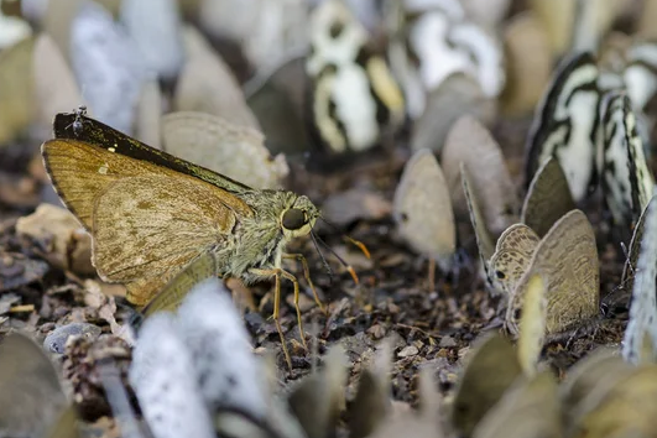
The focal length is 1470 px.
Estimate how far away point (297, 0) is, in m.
0.242
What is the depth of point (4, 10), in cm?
23.3
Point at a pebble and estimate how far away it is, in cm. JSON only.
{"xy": [67, 332], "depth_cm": 16.7}
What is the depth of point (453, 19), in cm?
23.5
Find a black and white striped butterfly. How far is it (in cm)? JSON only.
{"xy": [568, 124], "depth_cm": 19.1}
